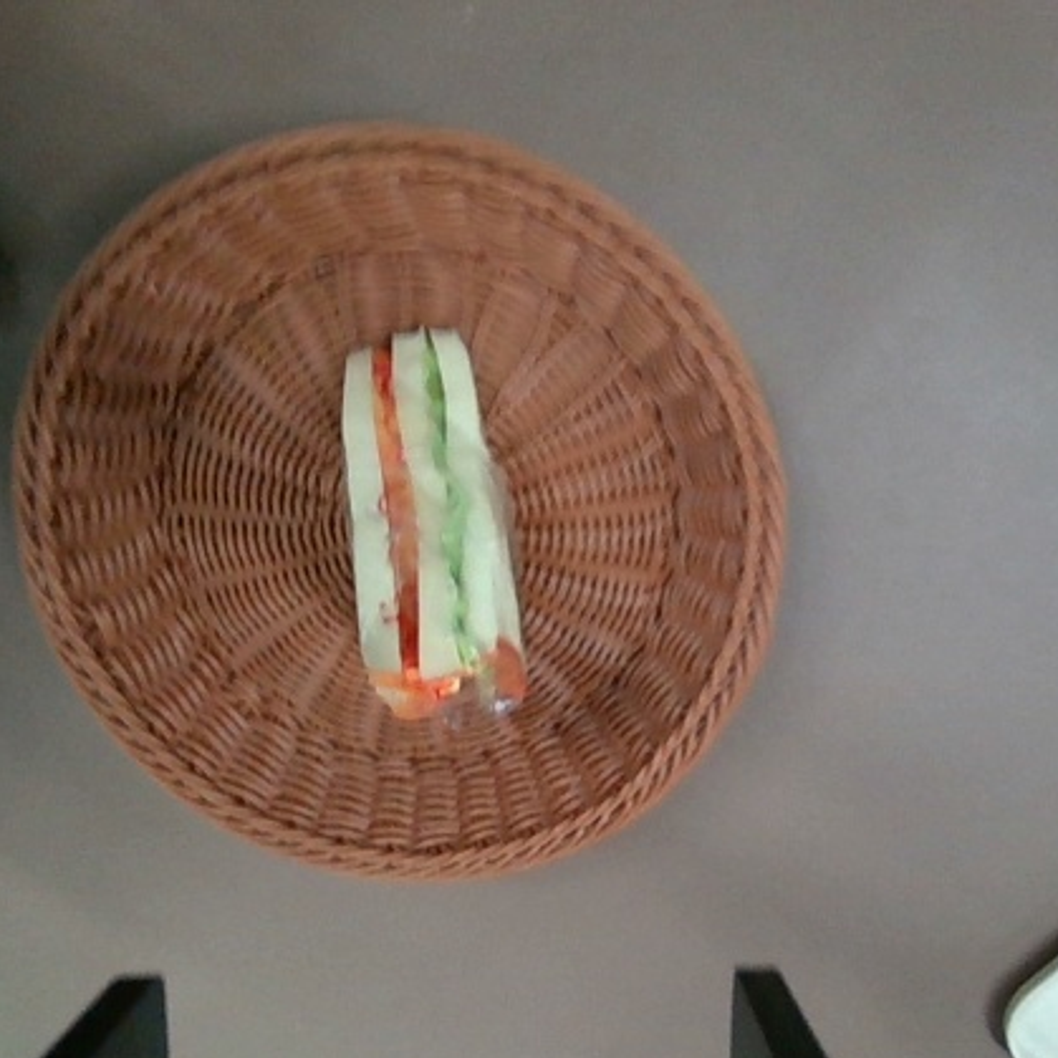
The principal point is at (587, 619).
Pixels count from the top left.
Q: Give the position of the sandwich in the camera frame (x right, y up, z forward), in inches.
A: (-2.0, 1.1, 12.7)
